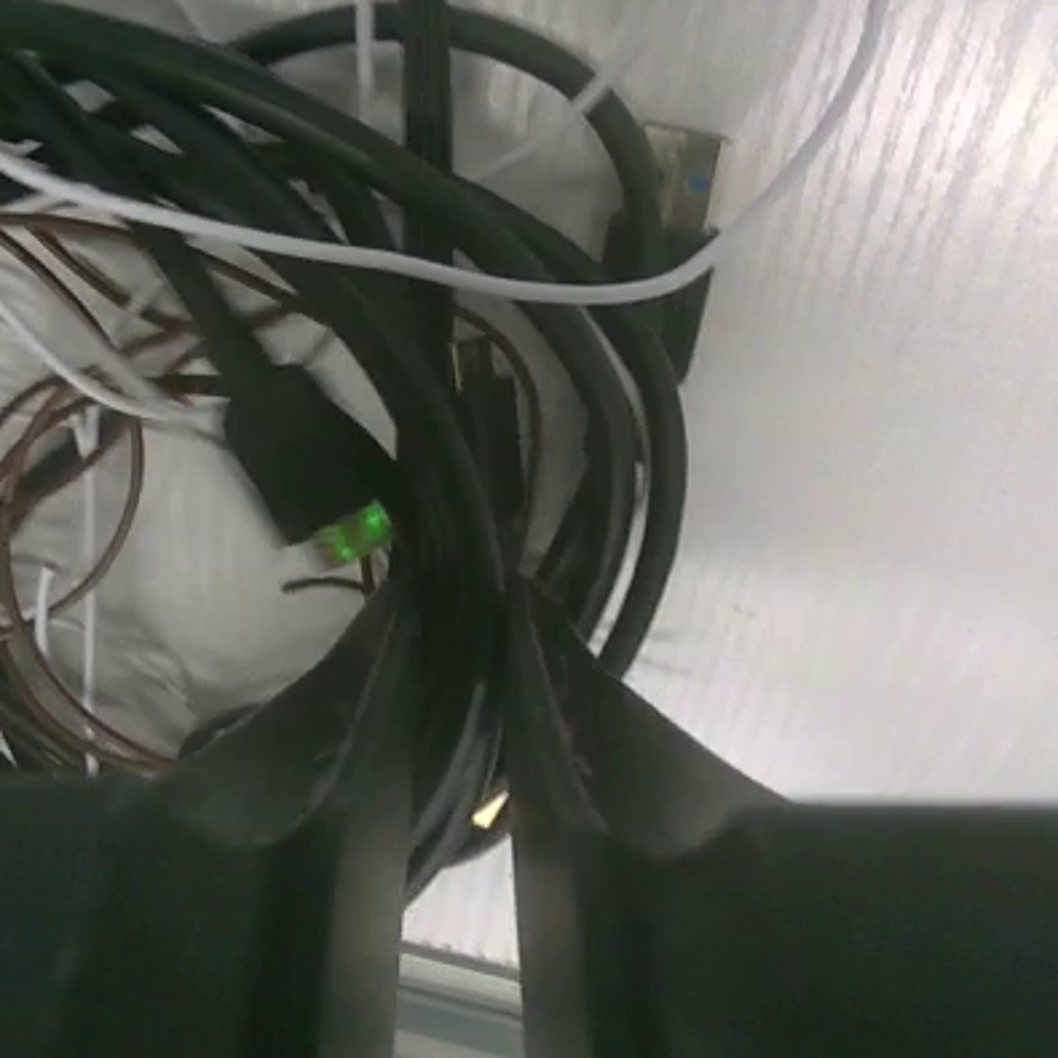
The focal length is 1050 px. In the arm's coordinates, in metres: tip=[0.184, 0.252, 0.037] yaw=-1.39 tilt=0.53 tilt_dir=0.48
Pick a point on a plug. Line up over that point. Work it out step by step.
Plug: at (309, 470)
Where the gripper would land: (456, 619)
Gap right in the image ≈ -0.019 m
Gap up in the image ≈ 0.025 m
Image right, in the arm's axes = (cos(yaw), sin(yaw)) = (cos(-1.39), sin(-1.39)) = (0.180, -0.984)
Image up, in the arm's axes = (-sin(yaw), cos(yaw)) = (0.984, 0.180)
Move = gap right · image right + gap up · image up = -0.019 · (0.180, -0.984) + 0.025 · (0.984, 0.180) = (0.021, 0.023) m
Target = tip + move = (0.184, 0.252) + (0.021, 0.023) = (0.205, 0.275) m
Length of the move = √(0.021² + 0.023²) = 0.031 m
Lined up already (within 0.02 m)? 0.031 ≥ 0.02, so no
